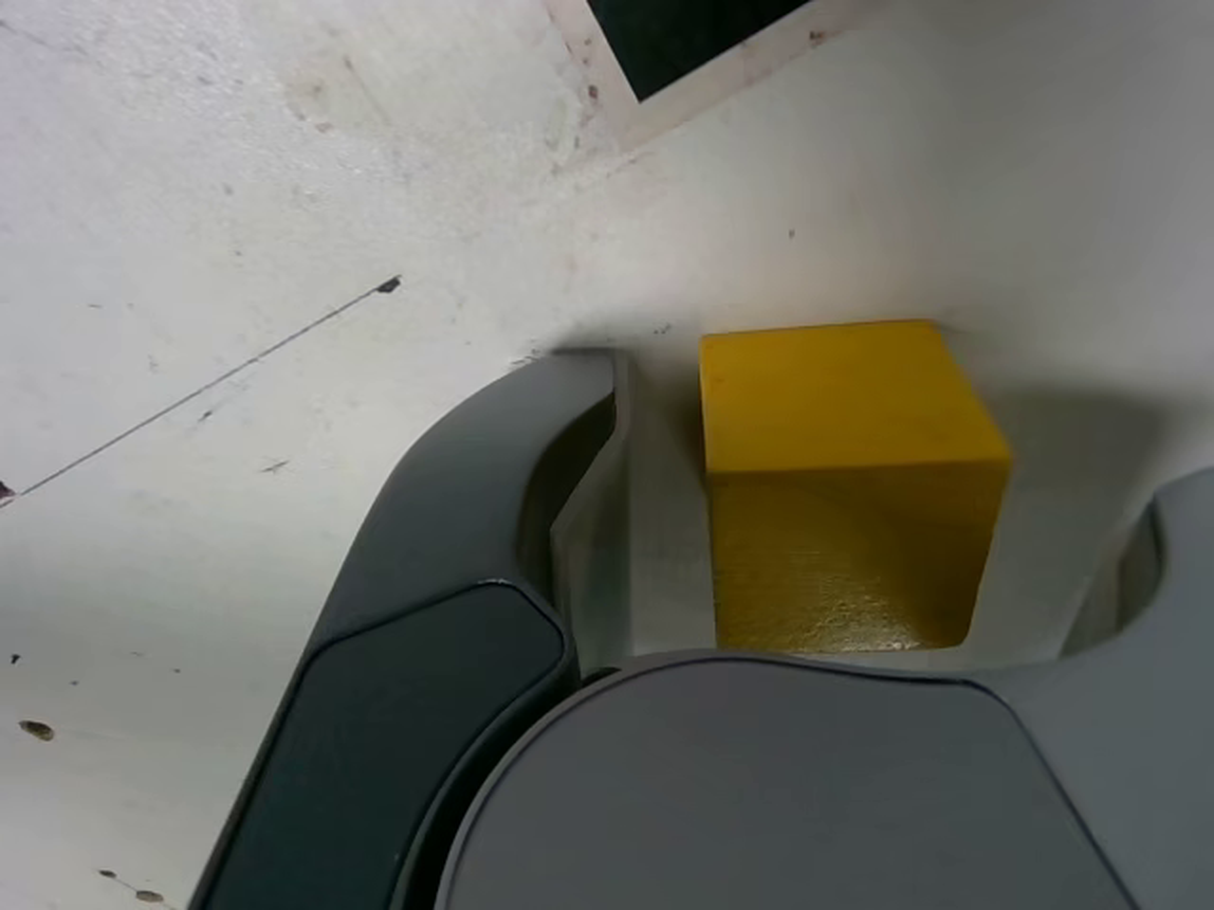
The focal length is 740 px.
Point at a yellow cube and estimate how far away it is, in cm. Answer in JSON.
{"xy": [850, 486], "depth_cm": 9.9}
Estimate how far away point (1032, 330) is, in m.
0.128
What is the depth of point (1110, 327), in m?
0.126
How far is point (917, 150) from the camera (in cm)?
11.1
